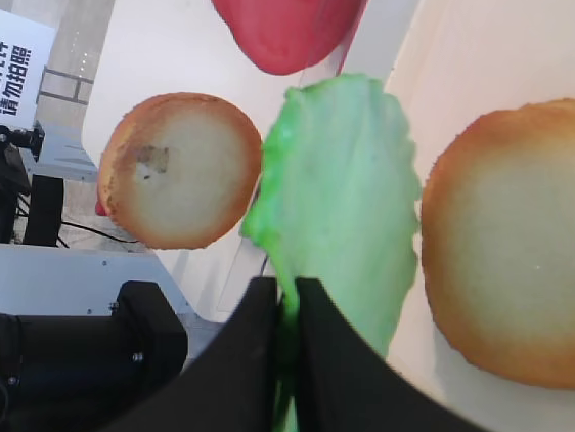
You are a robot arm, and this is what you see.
<question>Point 326,168 — depth (centimeters)?</question>
<answer>~13.8 cm.</answer>
<question>What is the distance between the camera and the lettuce at 340,192 (centimeters)?</question>
<answer>~14.4 cm.</answer>
<question>For this photo, is point 103,170 or point 121,10 closer to the camera?</question>
<answer>Point 103,170.</answer>
<question>How far back from the lens is point 46,30 (centimeters)?</question>
<answer>~217.9 cm.</answer>
